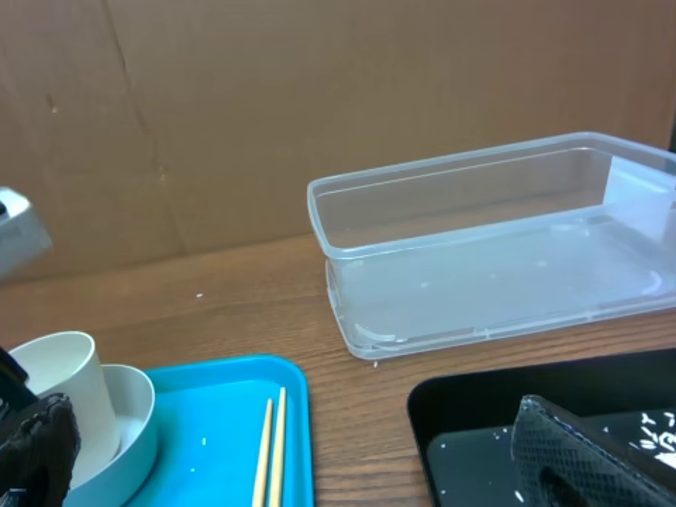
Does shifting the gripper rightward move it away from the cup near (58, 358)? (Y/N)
Y
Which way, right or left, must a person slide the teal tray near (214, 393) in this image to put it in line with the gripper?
right
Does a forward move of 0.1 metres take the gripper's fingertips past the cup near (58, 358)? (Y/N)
N
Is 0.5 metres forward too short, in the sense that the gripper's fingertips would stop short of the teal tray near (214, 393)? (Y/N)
N
